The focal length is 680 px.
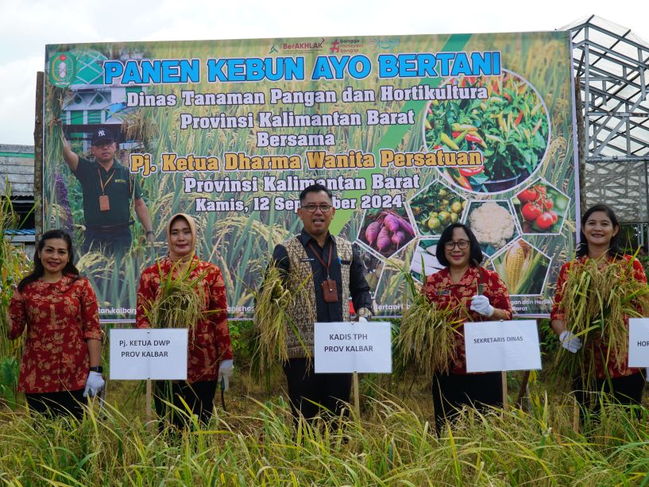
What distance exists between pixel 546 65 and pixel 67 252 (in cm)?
411

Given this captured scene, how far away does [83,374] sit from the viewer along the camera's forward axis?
3.74 m

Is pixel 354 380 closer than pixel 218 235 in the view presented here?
Yes

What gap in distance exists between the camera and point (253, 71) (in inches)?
226

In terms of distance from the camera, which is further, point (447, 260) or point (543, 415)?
point (447, 260)

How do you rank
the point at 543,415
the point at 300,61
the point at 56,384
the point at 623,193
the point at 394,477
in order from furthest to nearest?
the point at 623,193, the point at 300,61, the point at 56,384, the point at 543,415, the point at 394,477

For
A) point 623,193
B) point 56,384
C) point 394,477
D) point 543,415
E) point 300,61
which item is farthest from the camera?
point 623,193

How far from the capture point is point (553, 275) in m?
5.70

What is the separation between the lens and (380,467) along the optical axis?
2.76m

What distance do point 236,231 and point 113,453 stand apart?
2.96 metres

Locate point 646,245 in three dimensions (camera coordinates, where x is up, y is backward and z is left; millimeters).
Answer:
(-44, -12421, -5881)

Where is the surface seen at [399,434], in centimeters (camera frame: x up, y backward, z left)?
(-90, -320, -35)

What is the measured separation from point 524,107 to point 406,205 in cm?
129

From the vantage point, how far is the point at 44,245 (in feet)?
12.4

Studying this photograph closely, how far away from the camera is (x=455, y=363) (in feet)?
12.0

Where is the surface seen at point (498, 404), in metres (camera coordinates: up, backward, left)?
(-0.85, -3.60, -0.92)

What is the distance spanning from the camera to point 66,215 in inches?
228

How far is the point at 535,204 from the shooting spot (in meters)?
5.68

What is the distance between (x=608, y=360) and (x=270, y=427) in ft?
5.77

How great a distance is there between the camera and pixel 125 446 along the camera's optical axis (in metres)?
2.94

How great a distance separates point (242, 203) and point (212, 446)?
3087 mm

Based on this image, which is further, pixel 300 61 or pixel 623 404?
pixel 300 61

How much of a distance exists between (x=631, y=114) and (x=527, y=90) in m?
9.35
